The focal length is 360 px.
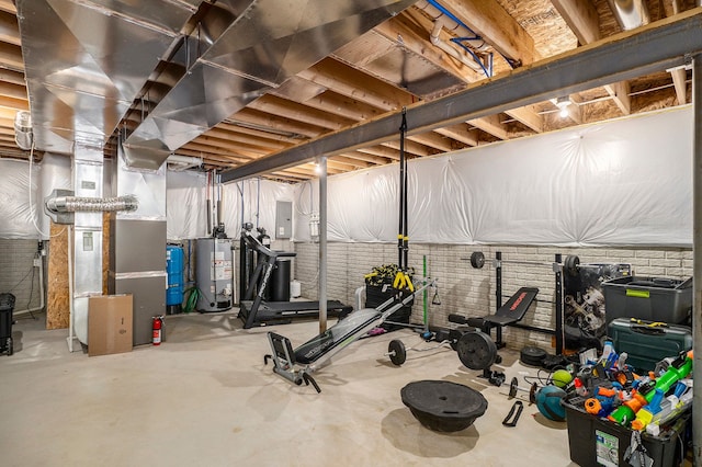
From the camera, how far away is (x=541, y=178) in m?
3.99

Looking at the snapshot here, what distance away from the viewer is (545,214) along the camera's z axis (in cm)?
399

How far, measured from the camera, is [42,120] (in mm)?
2969

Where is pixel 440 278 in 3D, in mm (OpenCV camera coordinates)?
(1267, 645, 5059)

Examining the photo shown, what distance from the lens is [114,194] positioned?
14.5ft

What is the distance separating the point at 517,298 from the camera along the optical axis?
3914 millimetres

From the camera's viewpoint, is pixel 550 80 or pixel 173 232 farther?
pixel 173 232

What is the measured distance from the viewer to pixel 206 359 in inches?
149

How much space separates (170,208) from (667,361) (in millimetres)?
6571

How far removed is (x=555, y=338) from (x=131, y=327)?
4674 mm

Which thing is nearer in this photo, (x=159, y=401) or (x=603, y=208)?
(x=159, y=401)

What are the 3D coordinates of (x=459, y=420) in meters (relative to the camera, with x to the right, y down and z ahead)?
(0.67, 1.16, 2.22)

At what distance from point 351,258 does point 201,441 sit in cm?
436

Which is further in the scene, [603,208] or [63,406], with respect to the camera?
[603,208]

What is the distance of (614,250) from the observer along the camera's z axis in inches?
141

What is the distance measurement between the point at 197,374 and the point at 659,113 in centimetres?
487

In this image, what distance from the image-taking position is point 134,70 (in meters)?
2.08

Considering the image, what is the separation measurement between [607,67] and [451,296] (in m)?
3.36

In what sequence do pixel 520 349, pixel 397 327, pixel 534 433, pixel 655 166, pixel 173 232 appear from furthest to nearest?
1. pixel 173 232
2. pixel 397 327
3. pixel 520 349
4. pixel 655 166
5. pixel 534 433

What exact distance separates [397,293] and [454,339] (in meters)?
0.74

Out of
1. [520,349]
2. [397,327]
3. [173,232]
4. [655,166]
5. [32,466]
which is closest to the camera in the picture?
[32,466]

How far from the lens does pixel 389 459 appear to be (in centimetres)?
208

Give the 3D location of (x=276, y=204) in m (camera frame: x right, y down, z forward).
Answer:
(-1.54, -0.60, 7.40)
